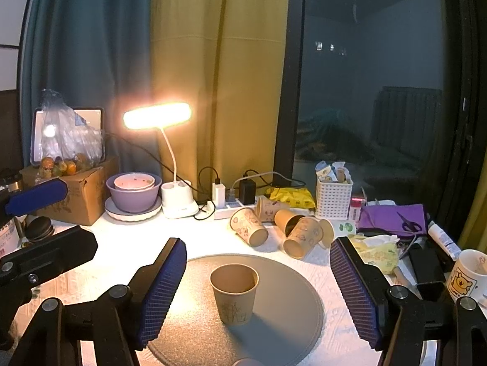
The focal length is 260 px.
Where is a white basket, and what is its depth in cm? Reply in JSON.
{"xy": [334, 195], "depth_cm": 70.9}
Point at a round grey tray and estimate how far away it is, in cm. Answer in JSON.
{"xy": [193, 344], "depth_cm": 30.8}
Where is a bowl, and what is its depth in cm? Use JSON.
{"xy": [131, 201], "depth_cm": 62.9}
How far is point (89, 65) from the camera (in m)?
0.607
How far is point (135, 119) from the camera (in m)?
0.528
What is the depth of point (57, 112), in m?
0.554
